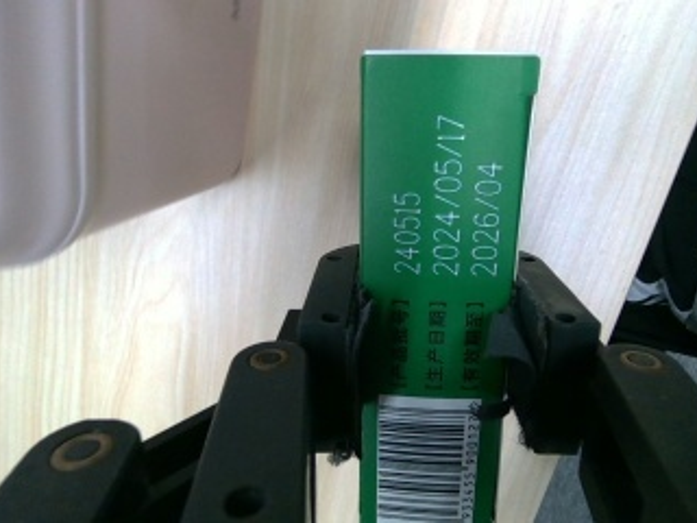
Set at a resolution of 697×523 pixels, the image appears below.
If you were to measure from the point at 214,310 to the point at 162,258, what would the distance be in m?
0.040

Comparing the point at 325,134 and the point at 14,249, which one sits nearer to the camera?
the point at 14,249

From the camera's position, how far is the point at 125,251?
0.268 m

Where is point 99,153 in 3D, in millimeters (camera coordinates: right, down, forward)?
(-64, -28, 126)

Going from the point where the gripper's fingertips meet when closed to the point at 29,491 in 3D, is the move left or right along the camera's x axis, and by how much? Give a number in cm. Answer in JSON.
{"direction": "left", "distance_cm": 5.2}

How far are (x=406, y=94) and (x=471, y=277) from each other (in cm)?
3.5

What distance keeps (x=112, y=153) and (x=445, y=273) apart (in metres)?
0.098

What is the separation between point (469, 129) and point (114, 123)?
9.8 cm

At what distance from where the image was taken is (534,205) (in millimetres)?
224

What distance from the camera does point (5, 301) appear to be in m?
0.292

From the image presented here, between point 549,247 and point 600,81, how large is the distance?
7.9 centimetres

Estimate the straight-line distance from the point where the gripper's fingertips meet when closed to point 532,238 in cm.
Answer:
13.9

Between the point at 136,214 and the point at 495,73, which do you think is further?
the point at 136,214

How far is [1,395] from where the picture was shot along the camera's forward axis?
31.4 cm

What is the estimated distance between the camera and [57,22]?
0.108m

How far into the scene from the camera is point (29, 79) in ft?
0.344

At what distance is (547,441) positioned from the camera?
78 millimetres

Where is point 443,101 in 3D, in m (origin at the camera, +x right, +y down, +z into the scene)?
(0.016, -0.027, 0.080)

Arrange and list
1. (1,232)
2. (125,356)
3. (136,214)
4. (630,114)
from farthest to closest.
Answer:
1. (125,356)
2. (630,114)
3. (136,214)
4. (1,232)

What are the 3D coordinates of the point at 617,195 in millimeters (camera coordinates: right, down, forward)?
(129, -32, 216)

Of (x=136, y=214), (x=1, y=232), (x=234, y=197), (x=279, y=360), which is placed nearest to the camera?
(x=279, y=360)

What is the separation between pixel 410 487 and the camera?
0.314 feet

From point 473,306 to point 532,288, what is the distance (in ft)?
0.037

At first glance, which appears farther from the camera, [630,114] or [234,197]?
[234,197]

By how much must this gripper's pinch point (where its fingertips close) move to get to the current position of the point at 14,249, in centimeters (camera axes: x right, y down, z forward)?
(-9.6, -1.0, 0.3)

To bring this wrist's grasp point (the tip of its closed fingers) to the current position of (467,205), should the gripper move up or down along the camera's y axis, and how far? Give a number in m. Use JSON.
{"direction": "up", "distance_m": 0.017}

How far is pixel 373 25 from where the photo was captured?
21.4 centimetres
